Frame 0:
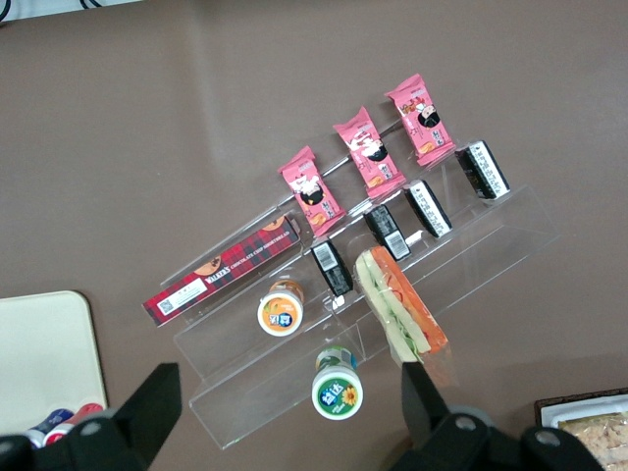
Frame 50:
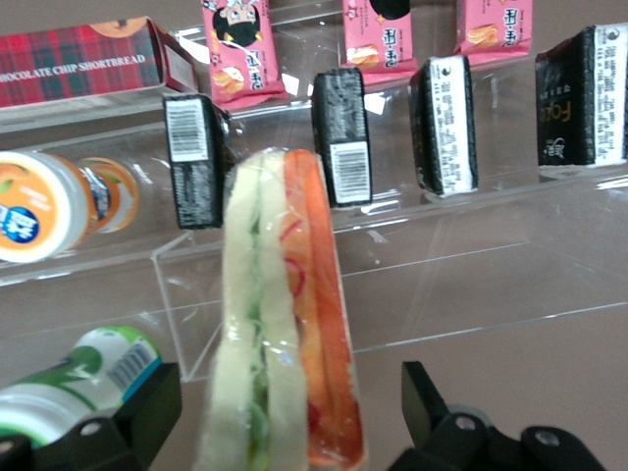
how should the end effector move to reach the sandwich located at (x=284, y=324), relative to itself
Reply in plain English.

3 mm to the left, 20 mm up and 7 mm back in the hand's frame.

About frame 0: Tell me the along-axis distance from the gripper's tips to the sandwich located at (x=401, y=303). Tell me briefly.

258 mm along the approach axis.

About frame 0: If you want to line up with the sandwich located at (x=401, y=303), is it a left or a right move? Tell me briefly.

My answer: right.

